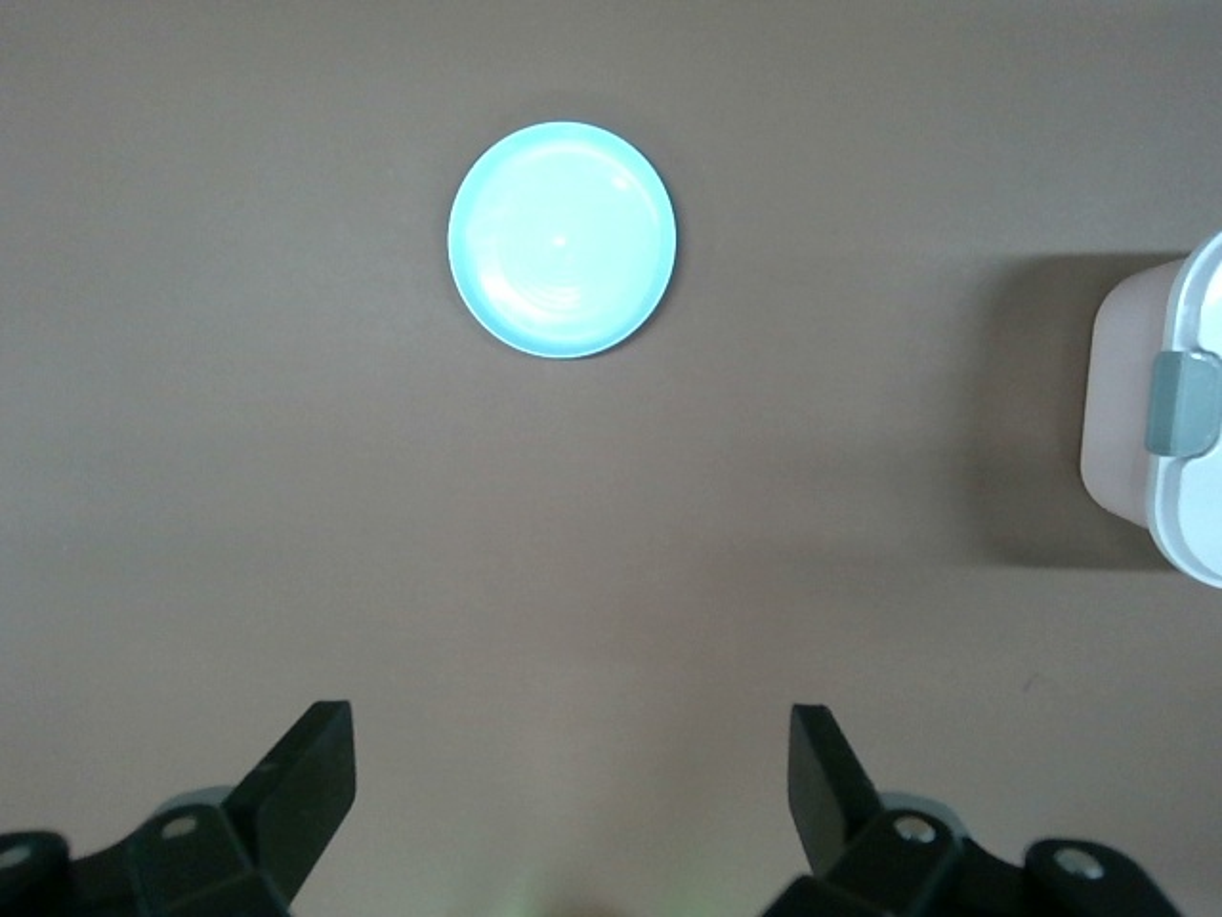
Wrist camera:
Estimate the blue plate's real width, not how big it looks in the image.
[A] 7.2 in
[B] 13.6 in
[A]

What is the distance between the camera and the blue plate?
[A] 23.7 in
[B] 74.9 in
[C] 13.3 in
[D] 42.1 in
[A]

